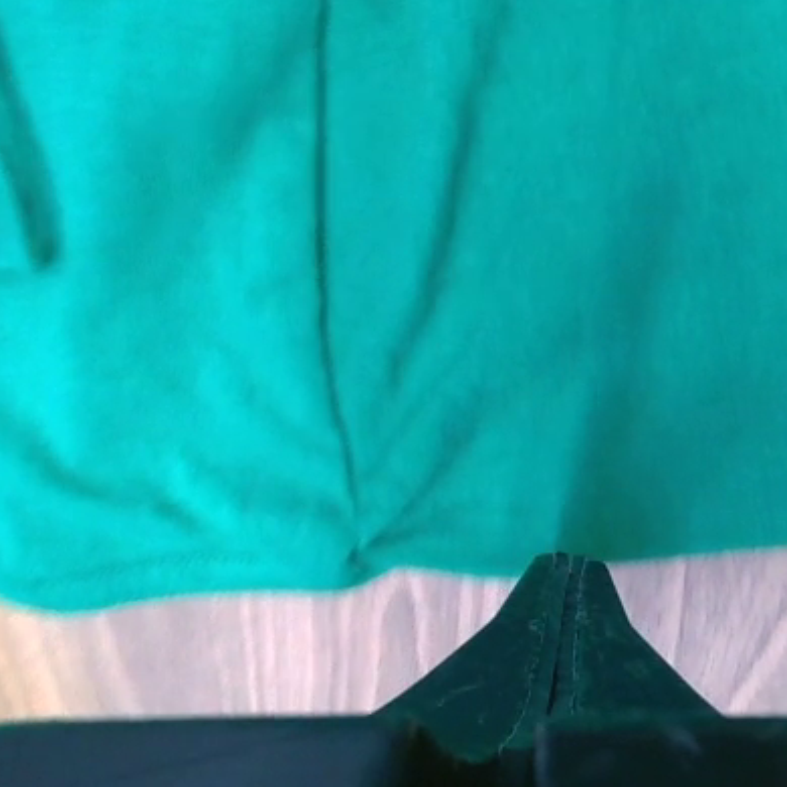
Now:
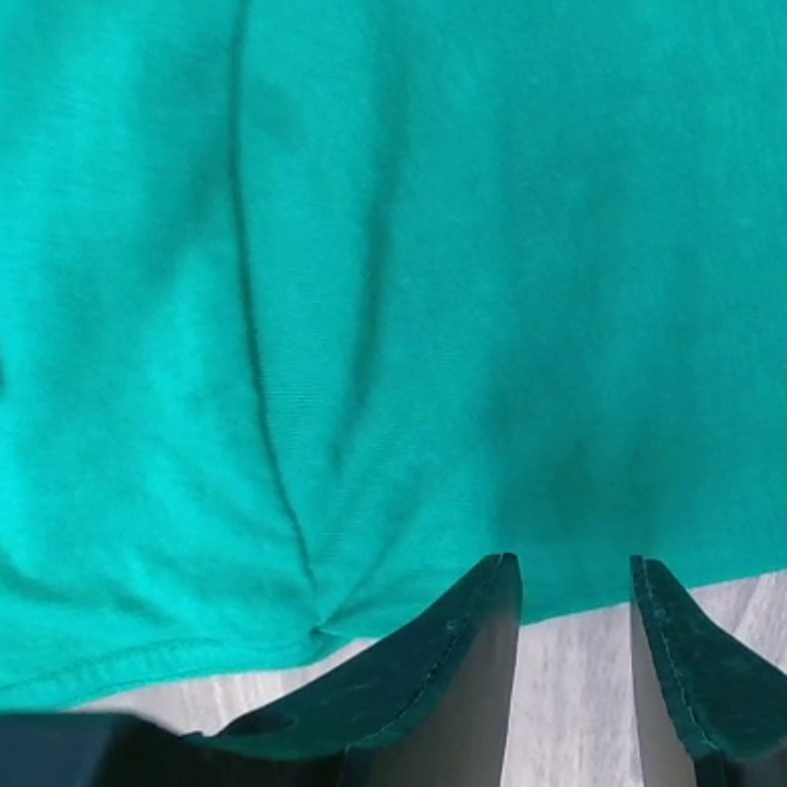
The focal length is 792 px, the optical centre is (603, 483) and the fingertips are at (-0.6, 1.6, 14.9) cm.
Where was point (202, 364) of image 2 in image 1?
[266, 254]
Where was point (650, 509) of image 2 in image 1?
[724, 457]
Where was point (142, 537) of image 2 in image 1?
[187, 439]
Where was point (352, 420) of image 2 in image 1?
[416, 330]
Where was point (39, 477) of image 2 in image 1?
[88, 362]
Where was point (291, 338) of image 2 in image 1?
[362, 233]
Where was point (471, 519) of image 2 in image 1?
[530, 448]
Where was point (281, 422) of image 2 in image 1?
[342, 325]
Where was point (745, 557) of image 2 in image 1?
out of view
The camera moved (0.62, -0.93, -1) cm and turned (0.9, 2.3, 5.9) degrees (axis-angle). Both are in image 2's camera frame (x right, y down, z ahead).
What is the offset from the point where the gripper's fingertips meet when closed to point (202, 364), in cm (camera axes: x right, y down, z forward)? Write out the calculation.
In image 1: (266, 254)
Lens distortion: small
Corrected for the turn = (266, 254) rotated by (-0.9, -2.3, -5.9) degrees = (208, 301)
Disparity in y = 301 − 364 = -63 px
Pixels from centre = 301 − 483 = -182 px
Depth = (focal length × move down − pixels from centre × move ahead) / disparity = (792 × (-0.93) − (-182) × (-1)) / (-63) = (-736.56 − 182) / (-63) = -918.56 / (-63) = 14.6 cm
Right of the camera = (x − centre x) × depth / focal length = (202 − 603) × 14.6 / 792 = -7.4 cm
Down from the camera = (y − centre y) × depth / focal length = (364 − 483) × 14.6 / 792 = -2.2 cm
From the fingertips = (right, down, depth) − fingertips = (-7.4, -2.2, 14.6) − (-0.6, 1.6, 14.9) = (-6.8, -3.8, -0.3) cm
Between the fingers? no
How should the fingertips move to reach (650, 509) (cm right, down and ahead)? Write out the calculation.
In image 1: (724, 457)
Lens distortion: small
Corrected for the turn = (724, 457) rotated by (-0.9, -2.3, -5.9) degrees = (689, 459)
Disparity in y = 459 − 509 = -50 px
Pixels from centre = 459 − 483 = -24 px
Depth = (focal length × move down − pixels from centre × move ahead) / disparity = (792 × (-0.93) − (-24) × (-1)) / (-50) = (-736.56 − 24) / (-50) = -760.56 / (-50) = 15.2 cm
Right of the camera = (x − centre x) × depth / focal length = (650 − 603) × 15.2 / 792 = 0.9 cm
Down from the camera = (y − centre y) × depth / focal length = (509 − 483) × 15.2 / 792 = 0.5 cm
From the fingertips = (right, down, depth) − fingertips = (0.9, 0.5, 15.2) − (-0.6, 1.6, 14.9) = (1.5, -1.1, 0.3) cm
Between the fingers? maybe
